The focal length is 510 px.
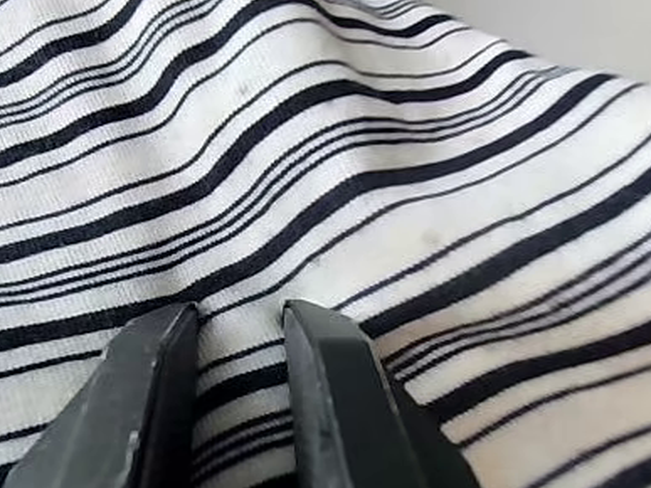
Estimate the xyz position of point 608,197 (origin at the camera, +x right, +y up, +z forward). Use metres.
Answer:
(0.055, 0.009, 0.112)

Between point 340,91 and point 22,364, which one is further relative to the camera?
point 340,91

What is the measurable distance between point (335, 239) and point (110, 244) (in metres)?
0.046

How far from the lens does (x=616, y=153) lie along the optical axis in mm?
116

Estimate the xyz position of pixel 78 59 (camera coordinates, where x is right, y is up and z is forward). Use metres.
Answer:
(-0.057, 0.043, 0.115)

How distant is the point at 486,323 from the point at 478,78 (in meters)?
0.062

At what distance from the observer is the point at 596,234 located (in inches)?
4.27

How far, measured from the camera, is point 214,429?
3.49 inches

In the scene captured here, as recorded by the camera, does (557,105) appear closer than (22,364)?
No

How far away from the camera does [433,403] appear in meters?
0.093

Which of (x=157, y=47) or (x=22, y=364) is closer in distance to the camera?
(x=22, y=364)

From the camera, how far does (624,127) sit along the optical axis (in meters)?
0.118

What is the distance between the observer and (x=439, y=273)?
0.103m

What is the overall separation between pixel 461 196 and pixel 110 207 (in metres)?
0.073

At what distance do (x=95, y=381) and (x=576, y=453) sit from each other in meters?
0.077

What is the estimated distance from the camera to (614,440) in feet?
0.293

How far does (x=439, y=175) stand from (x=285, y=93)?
0.038 m

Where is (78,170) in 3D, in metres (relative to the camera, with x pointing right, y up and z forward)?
(-0.052, 0.016, 0.103)

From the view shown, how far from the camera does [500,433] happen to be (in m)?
0.090

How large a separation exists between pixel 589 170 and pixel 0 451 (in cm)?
12.2

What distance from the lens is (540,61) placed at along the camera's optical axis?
13.0 cm
